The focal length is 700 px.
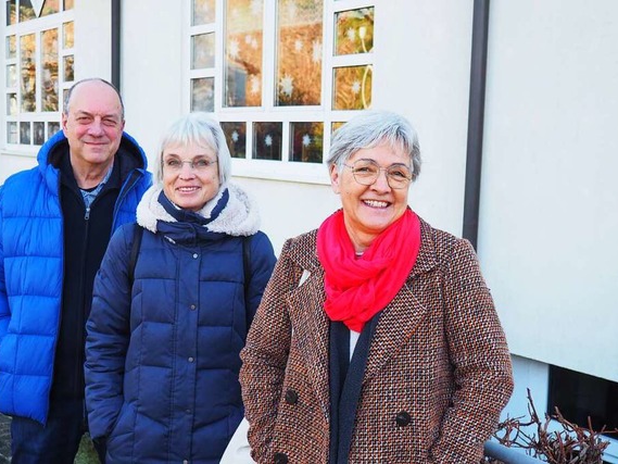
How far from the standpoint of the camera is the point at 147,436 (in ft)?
7.91

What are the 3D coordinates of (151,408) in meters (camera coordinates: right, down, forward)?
(-0.54, 0.60, 2.41)

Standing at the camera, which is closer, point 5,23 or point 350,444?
point 350,444

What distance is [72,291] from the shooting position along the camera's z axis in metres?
2.90

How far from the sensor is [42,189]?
2933mm

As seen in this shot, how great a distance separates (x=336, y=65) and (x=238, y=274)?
3.35m

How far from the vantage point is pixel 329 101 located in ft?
18.2

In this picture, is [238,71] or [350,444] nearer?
[350,444]

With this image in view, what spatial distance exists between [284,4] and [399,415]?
4768mm

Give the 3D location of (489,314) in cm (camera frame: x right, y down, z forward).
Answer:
(47, 22, 186)

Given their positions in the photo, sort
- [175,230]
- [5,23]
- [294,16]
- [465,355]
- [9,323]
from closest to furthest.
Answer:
1. [465,355]
2. [175,230]
3. [9,323]
4. [294,16]
5. [5,23]

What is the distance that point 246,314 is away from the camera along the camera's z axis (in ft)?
8.10

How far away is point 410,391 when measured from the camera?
1884 millimetres

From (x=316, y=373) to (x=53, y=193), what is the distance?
155 centimetres

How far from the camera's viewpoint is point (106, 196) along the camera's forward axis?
300 cm

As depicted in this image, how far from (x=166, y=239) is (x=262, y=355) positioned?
0.59 m

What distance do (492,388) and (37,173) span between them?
2104 mm

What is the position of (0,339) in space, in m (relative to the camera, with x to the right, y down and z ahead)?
(-1.32, 0.46, 2.99)

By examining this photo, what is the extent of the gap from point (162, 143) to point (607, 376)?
2.57 m

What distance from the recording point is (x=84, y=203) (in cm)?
296

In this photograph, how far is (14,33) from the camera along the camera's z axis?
33.1 ft

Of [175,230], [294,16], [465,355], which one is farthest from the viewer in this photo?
[294,16]

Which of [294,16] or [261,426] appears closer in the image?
[261,426]
